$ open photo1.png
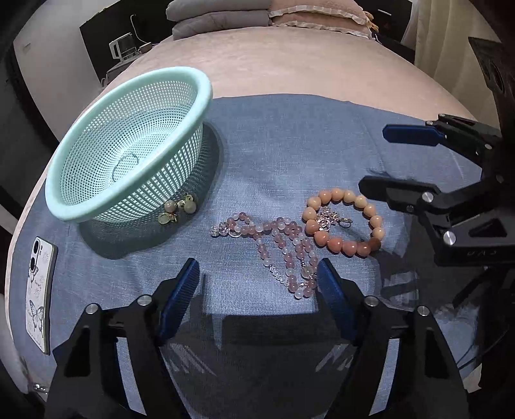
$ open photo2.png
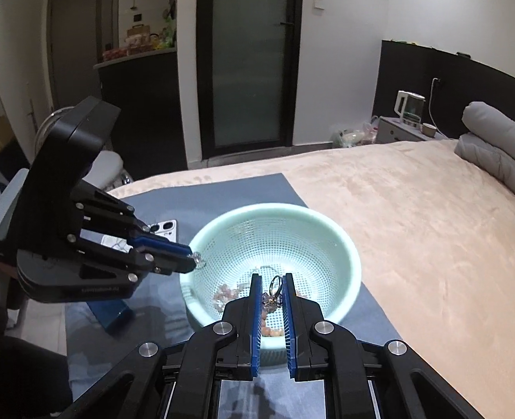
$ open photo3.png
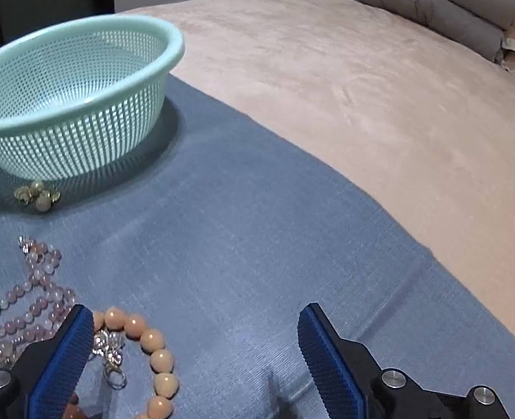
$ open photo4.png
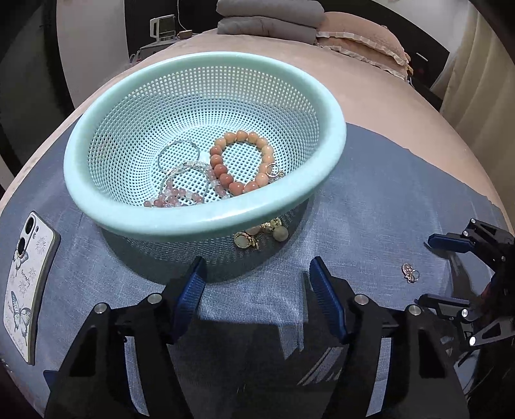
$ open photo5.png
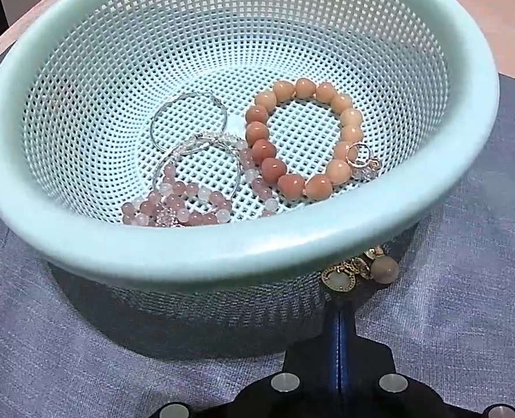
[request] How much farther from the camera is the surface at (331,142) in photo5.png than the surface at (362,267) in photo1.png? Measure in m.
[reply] 0.037 meters
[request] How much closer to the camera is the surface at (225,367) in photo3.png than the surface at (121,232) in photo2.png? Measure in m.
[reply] 0.026 meters
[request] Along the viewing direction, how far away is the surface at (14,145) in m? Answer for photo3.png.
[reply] About 0.174 meters
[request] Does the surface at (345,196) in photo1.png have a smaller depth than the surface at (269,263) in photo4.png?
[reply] No
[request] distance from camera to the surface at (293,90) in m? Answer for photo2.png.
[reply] About 1.555 meters
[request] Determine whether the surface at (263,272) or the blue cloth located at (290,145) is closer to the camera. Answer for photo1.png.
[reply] The surface at (263,272)
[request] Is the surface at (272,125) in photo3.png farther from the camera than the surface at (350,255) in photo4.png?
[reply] Yes
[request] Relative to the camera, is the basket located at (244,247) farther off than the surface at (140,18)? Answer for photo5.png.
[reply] No
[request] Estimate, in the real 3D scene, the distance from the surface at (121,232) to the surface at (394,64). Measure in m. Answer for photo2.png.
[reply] About 2.173 meters
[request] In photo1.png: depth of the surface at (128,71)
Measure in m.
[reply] About 0.524 meters
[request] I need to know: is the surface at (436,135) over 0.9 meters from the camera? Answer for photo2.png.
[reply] Yes
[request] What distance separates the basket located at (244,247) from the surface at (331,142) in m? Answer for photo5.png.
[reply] About 0.121 meters
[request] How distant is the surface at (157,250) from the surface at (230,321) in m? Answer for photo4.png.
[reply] About 0.071 meters
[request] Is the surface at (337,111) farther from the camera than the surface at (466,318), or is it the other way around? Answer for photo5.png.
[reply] The surface at (337,111)
